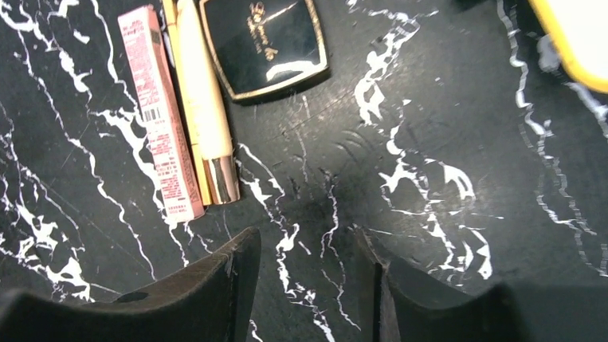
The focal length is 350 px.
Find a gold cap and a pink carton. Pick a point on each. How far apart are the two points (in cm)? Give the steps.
Gold cap: pixel (220, 167), depth ~ 21.1 cm
Pink carton: pixel (138, 23), depth ~ 20.1 cm
Gap in the image plane ~ 9.6 cm
Depth gap = 21.1 - 20.1 = 1.0 cm
Straight-line distance = sqrt(gap in the image plane**2 + depth gap**2) = sqrt(9.6**2 + 1.0**2) = 9.7 cm
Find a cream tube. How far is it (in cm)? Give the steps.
Pixel: (206, 115)
Edges: (188, 104), (221, 97)
Size in pixels = sqrt((221 - 188)**2 + (104 - 97)**2) = 34 px
True size ~ 2.0 cm
Distance = focal length * true size / size in pixels = 350 * 2.0 / 34 = 20.6 cm
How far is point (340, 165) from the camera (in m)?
0.22
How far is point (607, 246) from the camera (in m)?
0.21
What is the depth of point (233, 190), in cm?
21.5
